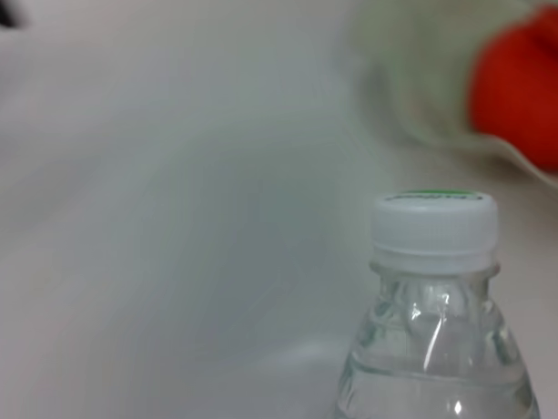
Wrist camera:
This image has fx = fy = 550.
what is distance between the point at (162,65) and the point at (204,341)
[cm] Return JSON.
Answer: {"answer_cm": 22.0}
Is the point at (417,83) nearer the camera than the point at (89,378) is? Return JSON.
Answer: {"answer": false}
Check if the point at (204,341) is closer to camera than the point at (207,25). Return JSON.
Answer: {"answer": true}
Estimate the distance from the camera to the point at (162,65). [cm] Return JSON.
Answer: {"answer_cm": 41.8}
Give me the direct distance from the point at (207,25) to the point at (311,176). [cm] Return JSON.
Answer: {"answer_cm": 16.8}
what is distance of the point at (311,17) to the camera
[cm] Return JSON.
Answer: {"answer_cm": 42.1}
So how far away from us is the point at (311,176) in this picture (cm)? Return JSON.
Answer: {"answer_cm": 34.7}
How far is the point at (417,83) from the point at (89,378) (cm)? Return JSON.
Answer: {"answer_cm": 25.6}
